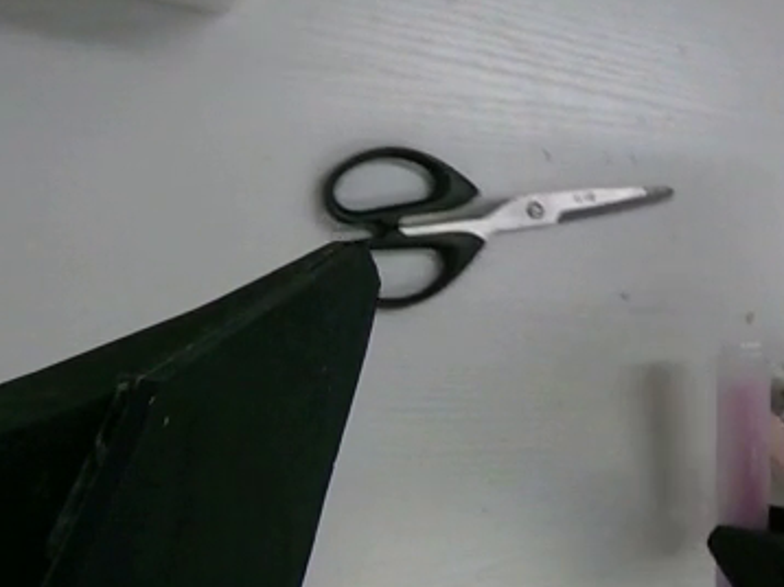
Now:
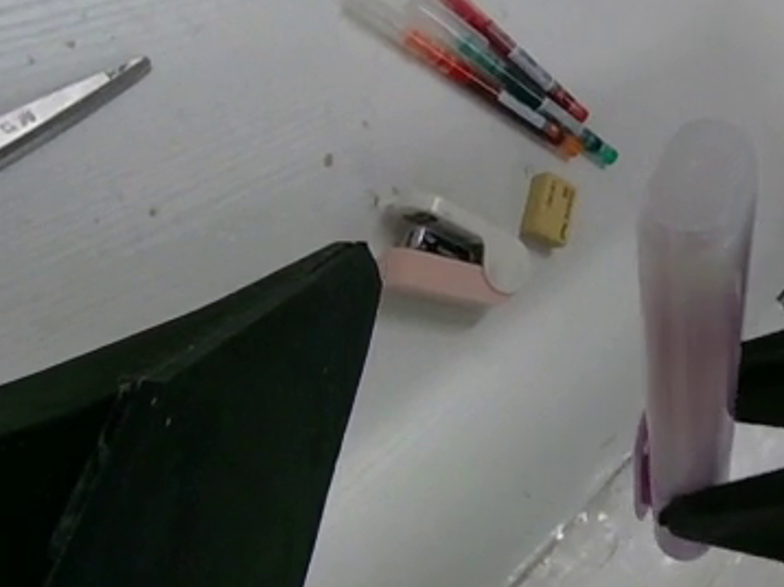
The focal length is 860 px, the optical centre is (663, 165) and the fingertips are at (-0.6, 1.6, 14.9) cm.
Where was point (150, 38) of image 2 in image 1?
[679, 177]
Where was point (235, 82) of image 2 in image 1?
[716, 230]
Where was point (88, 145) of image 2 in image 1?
[611, 231]
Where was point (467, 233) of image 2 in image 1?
out of view
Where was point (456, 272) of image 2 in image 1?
out of view
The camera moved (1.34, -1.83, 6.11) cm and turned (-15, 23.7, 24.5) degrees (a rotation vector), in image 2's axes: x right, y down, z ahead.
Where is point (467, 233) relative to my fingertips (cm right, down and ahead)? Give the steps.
Match in image 1: out of view, so can't triangulate
Estimated depth: about 37.1 cm
Right of the camera = (x - centre x) * depth / focal length = (467 - 663) * 37.1 / 860 = -8.5 cm
Down from the camera = (y - centre y) * depth / focal length = (233 - 165) * 37.1 / 860 = 2.9 cm
Offset = (right, down, depth) - fingertips = (-8.5, 2.9, 37.1) - (-0.6, 1.6, 14.9) = (-7.9, 1.3, 22.2) cm
Would closing now pinch that exact spot? no
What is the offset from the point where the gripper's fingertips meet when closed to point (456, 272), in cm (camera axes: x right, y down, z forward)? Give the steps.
Match in image 1: out of view, so can't triangulate
Estimated depth: about 36.4 cm
Right of the camera = (x - centre x) * depth / focal length = (456 - 663) * 36.4 / 860 = -8.8 cm
Down from the camera = (y - centre y) * depth / focal length = (272 - 165) * 36.4 / 860 = 4.5 cm
Offset = (right, down, depth) - fingertips = (-8.8, 4.5, 36.4) - (-0.6, 1.6, 14.9) = (-8.2, 2.9, 21.5) cm
Would closing now pinch that exact spot? no
